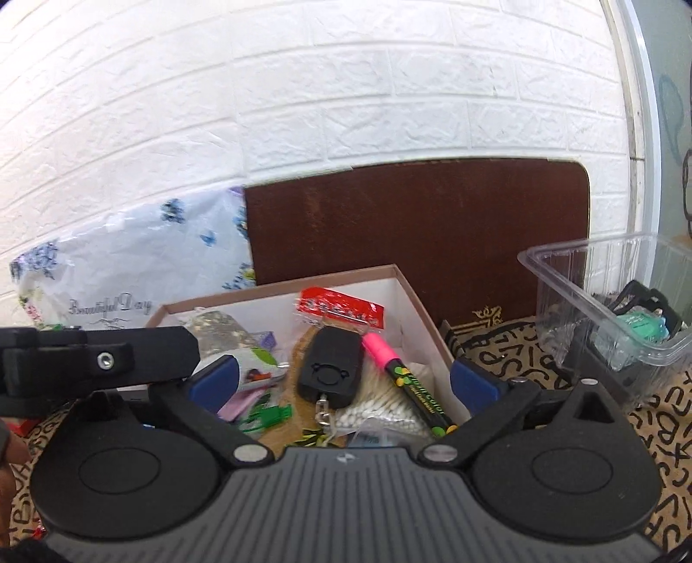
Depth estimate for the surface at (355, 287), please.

Approximately 37.4 centimeters

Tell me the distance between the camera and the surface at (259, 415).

Approximately 22.4 centimeters

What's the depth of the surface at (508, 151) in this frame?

Approximately 39.0 centimeters

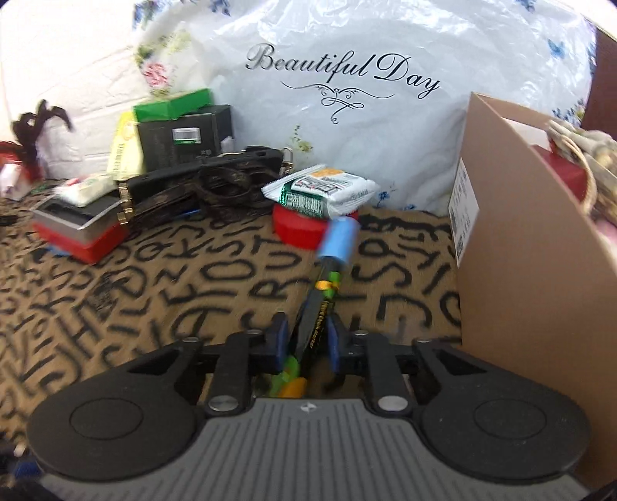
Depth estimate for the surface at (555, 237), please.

Approximately 7.0 centimeters

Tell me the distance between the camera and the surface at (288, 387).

Approximately 11.0 centimeters

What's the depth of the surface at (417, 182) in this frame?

Approximately 25.9 centimeters

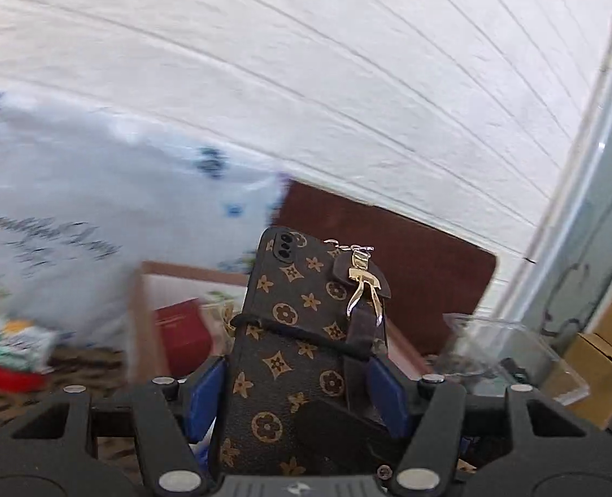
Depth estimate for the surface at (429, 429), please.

Approximately 7.5 centimeters

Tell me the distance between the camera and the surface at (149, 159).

Approximately 35.4 centimeters

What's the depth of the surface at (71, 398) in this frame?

Approximately 8.1 centimeters

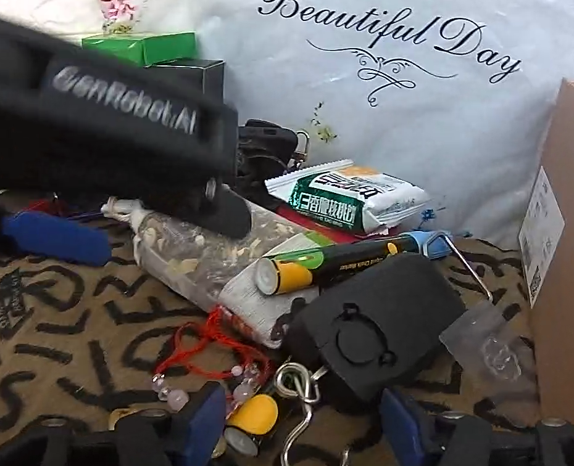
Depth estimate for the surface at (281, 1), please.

Approximately 28.1 centimeters

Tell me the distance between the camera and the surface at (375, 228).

Approximately 24.0 centimeters

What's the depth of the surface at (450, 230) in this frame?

Approximately 31.6 centimeters

